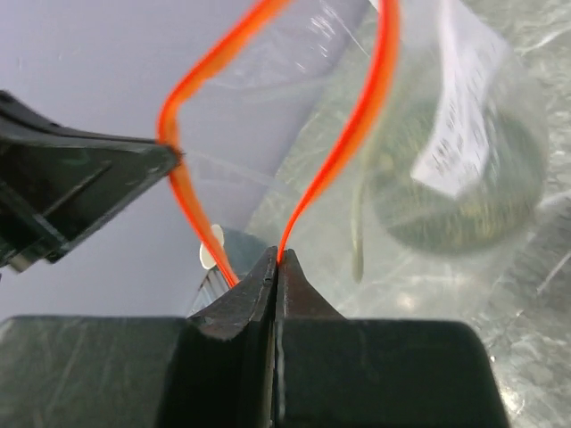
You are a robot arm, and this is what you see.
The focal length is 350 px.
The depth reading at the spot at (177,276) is 81.4 cm.
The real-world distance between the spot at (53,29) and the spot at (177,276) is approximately 52.5 cm.
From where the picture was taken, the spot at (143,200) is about 68.7 cm away.
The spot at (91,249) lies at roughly 68.4 cm from the camera.
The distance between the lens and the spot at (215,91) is 64.7 cm.
